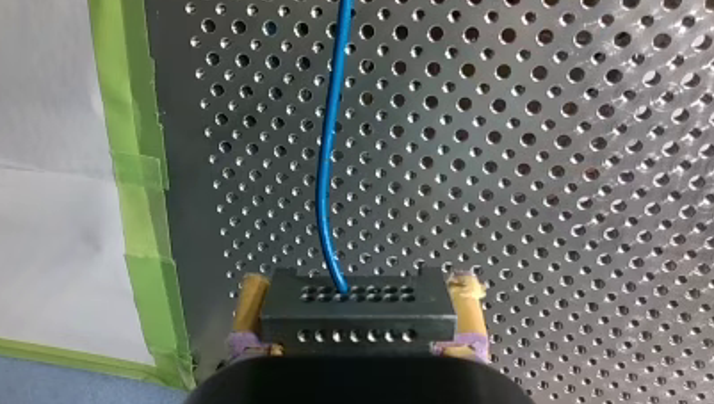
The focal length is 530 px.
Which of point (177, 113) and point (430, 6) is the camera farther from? Point (177, 113).
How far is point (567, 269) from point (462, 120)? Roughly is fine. 13 cm.
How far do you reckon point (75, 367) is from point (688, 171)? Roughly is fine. 54 cm.
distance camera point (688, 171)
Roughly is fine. 32 cm.
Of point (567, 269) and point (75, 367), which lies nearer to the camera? Point (567, 269).
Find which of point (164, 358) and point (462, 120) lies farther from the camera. Point (164, 358).
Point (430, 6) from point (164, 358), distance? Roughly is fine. 38 cm.
